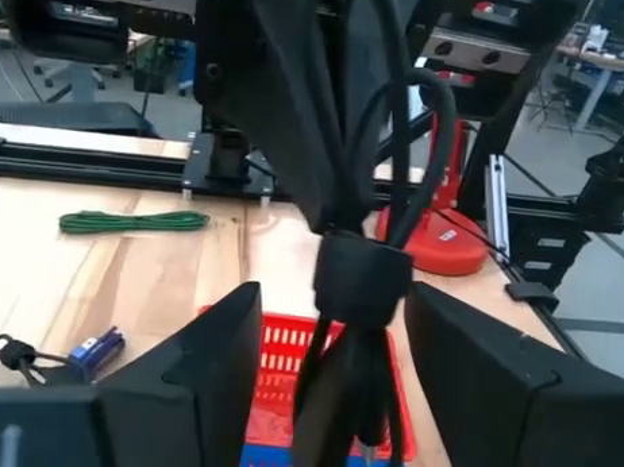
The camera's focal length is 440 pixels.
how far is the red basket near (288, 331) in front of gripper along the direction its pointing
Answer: 20.6 centimetres
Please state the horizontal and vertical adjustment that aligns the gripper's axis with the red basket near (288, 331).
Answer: left: 1.8 centimetres; down: 14.2 centimetres
